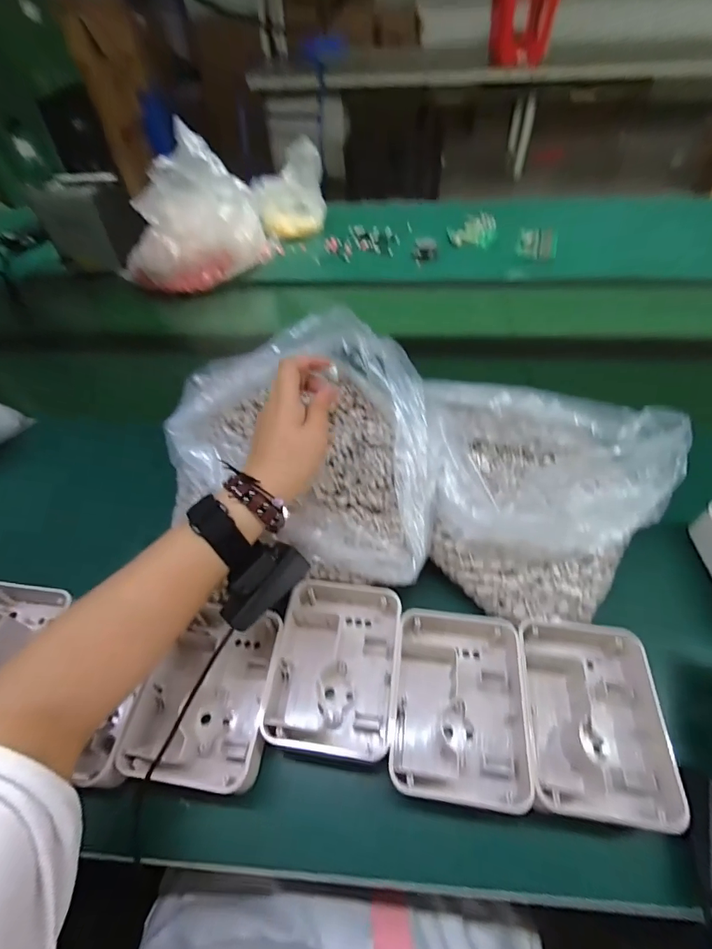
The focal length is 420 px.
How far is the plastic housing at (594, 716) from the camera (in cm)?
33.2
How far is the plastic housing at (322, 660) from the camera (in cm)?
35.5
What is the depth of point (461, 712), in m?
0.319
